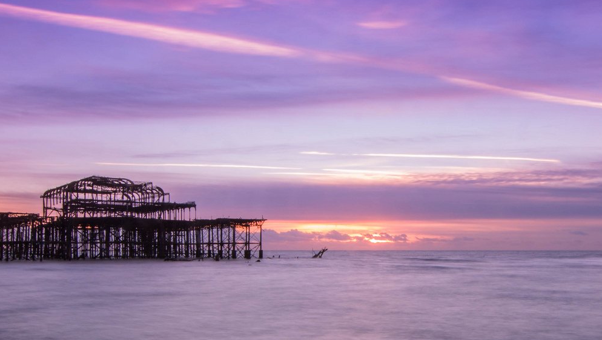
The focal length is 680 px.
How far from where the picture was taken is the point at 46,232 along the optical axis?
68659 mm

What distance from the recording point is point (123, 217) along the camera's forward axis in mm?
59731

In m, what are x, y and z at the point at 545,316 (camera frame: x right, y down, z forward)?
(6.31, 3.79, 17.00)

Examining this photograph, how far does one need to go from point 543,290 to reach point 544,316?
1047cm

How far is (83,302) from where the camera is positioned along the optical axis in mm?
23225

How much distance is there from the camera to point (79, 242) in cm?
6652

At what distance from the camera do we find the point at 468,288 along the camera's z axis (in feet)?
95.5

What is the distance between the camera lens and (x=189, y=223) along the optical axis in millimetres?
63385

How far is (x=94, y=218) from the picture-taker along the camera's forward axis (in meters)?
59.7

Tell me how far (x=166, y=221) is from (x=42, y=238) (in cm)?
1402

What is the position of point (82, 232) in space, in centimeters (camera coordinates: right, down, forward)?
(-2009, 586, 6552)

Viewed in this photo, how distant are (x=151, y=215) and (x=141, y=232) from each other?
2042 millimetres

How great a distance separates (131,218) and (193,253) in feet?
72.9

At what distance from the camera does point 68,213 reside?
61.3 metres

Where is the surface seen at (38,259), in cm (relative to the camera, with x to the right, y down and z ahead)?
(-2594, 896, 7084)

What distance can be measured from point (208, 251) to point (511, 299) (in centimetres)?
5930

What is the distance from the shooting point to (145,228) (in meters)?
63.6

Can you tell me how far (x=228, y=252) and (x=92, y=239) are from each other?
58.4ft
